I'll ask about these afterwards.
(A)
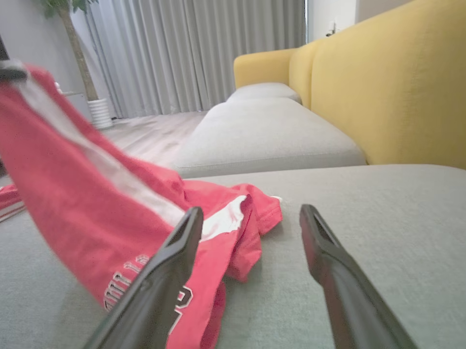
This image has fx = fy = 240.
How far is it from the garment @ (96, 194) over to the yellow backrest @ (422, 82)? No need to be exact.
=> About 616mm apart.
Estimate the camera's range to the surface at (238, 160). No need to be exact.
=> 644mm.
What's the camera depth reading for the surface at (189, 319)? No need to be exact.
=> Its depth is about 170mm.
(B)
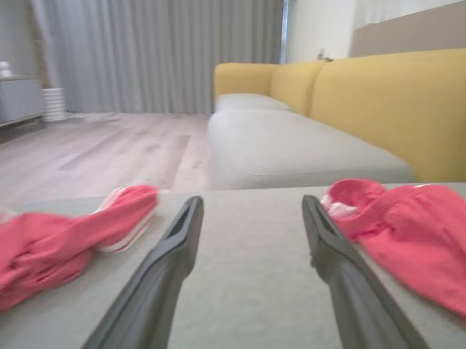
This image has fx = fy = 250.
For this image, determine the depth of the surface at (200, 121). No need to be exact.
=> Maybe 3139mm.
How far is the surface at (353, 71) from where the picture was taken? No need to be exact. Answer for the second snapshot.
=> Maybe 1150mm.
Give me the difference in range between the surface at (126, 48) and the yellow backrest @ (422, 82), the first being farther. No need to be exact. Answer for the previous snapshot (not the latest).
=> Depth difference is 3056mm.
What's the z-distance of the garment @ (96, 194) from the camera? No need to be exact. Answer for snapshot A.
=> 219mm or so.
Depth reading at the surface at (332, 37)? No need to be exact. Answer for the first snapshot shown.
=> Around 1176mm.
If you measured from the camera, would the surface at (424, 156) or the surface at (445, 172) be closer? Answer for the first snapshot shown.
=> The surface at (445, 172) sits closer.
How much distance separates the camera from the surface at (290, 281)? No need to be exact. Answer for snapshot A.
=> About 204mm.
